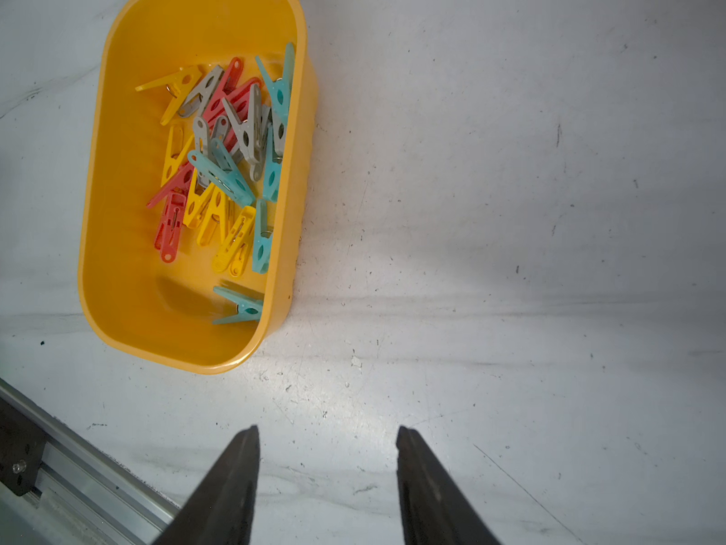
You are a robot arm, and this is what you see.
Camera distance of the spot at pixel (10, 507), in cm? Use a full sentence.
The camera is separated from the spot at pixel (10, 507) by 30.1 centimetres.

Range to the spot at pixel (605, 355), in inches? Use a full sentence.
The depth of the spot at pixel (605, 355) is 8.3 inches.

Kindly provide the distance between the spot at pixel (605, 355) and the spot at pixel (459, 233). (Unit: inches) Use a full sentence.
The distance of the spot at pixel (605, 355) from the spot at pixel (459, 233) is about 4.5 inches.

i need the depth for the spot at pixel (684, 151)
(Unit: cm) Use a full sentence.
The spot at pixel (684, 151) lies at roughly 20.6 centimetres from the camera.

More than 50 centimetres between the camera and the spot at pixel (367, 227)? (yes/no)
No

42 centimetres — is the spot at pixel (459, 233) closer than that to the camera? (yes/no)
Yes

